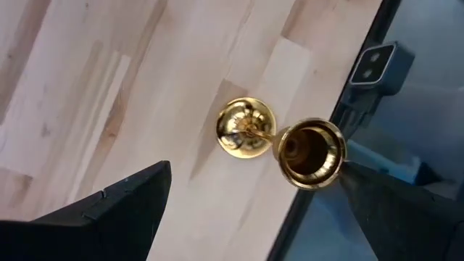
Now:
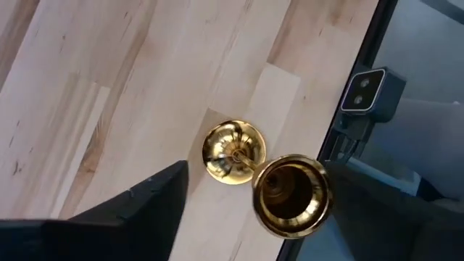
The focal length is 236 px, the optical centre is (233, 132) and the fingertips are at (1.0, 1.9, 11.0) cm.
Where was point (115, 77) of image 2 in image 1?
[136, 46]
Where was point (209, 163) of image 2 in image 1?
[223, 137]
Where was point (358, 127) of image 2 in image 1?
[365, 100]
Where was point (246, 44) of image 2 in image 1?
[261, 17]
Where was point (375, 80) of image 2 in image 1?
[384, 54]
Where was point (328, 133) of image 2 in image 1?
[337, 106]
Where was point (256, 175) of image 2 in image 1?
[278, 139]
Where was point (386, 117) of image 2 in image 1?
[393, 89]
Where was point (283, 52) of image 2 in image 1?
[296, 26]
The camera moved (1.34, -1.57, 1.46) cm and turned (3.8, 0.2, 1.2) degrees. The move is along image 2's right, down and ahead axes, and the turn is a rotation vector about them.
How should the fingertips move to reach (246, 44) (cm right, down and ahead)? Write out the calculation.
Match in image 1: (261, 17)
Lens distortion: small
With the camera's turn undone = (261, 17) rotated by (-3.8, -0.2, -1.2) degrees = (257, 35)
Parallax in x = 257 - 246 = 11 px
Pixels from centre = 257 - 233 = 24 px
Depth = (focal length * move right - pixels from centre * move ahead) / parallax = (236 * 1.34 - 24 * 1.46) / 11 = (316.24 - 35.04) / 11 = 281.2 / 11 = 25.6 cm
Right of the camera = (x - centre x) * depth / focal length = (246 - 233) * 25.6 / 236 = 1.4 cm
Down from the camera = (y - centre y) * depth / focal length = (44 - 132) * 25.6 / 236 = -9.5 cm
From the fingertips = (right, down, depth) - fingertips = (1.4, -9.5, 25.6) - (1.0, 1.9, 11.0) = (0.4, -11.4, 14.6) cm
If I closed now, would that point be between the fingertips? no
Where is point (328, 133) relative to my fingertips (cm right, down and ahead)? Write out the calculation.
Match in image 1: (337, 106)
Lens distortion: small, but the parallax is too slight for a reliable depth
Estimated depth ~ 26.6 cm
Right of the camera = (x - centre x) * depth / focal length = (328 - 233) * 26.6 / 236 = 10.7 cm
Down from the camera = (y - centre y) * depth / focal length = (133 - 132) * 26.6 / 236 = 0.1 cm
From the fingertips = (right, down, depth) - fingertips = (10.7, 0.1, 26.6) - (1.0, 1.9, 11.0) = (9.7, -1.8, 15.6) cm
If I closed now, would that point be between the fingertips? no
